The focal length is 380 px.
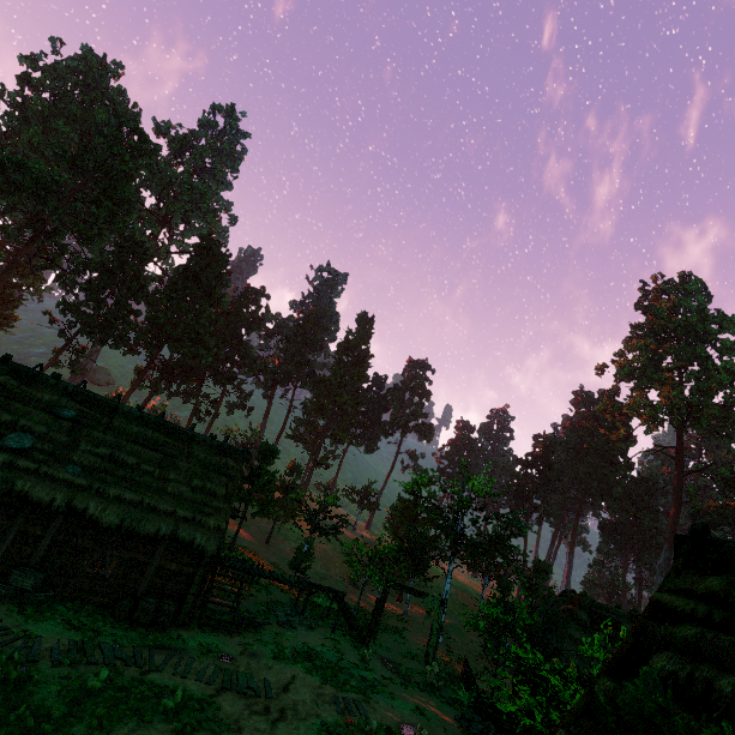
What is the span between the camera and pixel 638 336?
57.6 meters

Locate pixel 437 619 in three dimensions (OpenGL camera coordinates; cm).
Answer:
(431, -1576, -2377)

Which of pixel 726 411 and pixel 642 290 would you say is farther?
pixel 642 290

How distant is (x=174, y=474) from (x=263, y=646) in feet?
28.5

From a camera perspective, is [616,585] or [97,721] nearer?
[97,721]

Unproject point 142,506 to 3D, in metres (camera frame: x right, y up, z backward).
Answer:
(-9.75, -6.02, -16.38)

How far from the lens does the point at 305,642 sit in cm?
1821

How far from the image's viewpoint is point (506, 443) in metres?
71.7

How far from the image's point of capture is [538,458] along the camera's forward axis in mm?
57846

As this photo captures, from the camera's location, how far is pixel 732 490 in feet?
154

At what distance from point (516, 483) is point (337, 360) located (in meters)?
33.6

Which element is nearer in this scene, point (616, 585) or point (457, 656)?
point (457, 656)

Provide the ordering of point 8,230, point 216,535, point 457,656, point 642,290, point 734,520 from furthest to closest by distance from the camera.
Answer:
point 642,290
point 734,520
point 8,230
point 457,656
point 216,535

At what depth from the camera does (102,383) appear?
69648 millimetres

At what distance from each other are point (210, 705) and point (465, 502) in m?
26.2

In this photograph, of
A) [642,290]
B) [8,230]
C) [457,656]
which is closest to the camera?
[457,656]

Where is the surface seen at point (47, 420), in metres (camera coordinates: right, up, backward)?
(-14.31, -2.37, -16.96)

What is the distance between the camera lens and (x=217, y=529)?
17.5 metres

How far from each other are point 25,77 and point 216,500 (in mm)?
64360

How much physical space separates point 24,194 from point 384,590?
154 feet

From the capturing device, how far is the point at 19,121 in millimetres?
44604

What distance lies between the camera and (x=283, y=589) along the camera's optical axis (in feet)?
83.5

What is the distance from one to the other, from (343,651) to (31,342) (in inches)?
3469
